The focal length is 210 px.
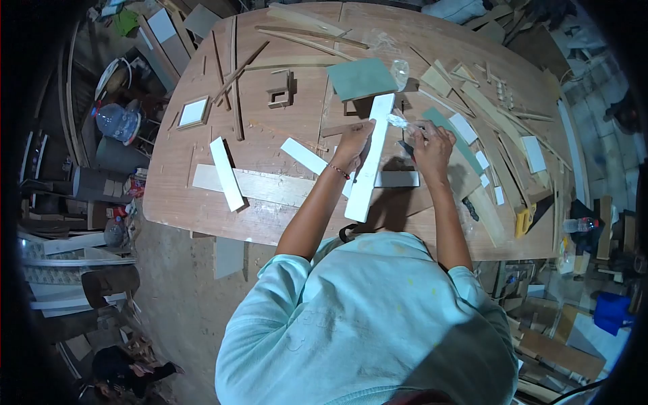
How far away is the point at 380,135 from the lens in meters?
0.369

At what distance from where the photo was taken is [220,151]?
0.590 m

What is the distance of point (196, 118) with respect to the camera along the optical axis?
0.599 metres

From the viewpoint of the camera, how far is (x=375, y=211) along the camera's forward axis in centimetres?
57.6

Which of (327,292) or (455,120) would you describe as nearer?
(327,292)

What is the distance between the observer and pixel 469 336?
17.3cm

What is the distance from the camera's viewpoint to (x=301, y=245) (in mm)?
350

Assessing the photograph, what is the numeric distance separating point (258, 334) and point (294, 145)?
0.542 metres

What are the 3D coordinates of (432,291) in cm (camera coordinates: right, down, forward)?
(13.4, 11.3, 24.8)

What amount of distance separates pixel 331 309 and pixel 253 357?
0.102 m

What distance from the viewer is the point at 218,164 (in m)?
0.586

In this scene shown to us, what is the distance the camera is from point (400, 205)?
565 mm

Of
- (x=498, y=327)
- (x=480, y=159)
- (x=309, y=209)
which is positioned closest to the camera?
(x=498, y=327)

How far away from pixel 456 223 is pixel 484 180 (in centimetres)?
38.7

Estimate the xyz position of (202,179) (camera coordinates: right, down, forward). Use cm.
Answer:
(-45.1, -10.1, 59.4)

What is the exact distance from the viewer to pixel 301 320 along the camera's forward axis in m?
0.193

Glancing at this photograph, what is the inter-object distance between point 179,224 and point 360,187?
2.198 feet

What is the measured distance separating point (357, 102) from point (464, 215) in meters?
0.496

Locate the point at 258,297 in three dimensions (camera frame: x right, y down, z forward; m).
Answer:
(-0.094, 0.108, 0.226)

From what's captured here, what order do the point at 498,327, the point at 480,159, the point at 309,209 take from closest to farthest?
the point at 498,327 → the point at 309,209 → the point at 480,159

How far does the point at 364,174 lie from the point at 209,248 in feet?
4.892

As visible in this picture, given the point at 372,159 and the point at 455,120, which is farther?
the point at 455,120

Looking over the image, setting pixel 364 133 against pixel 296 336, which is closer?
pixel 296 336
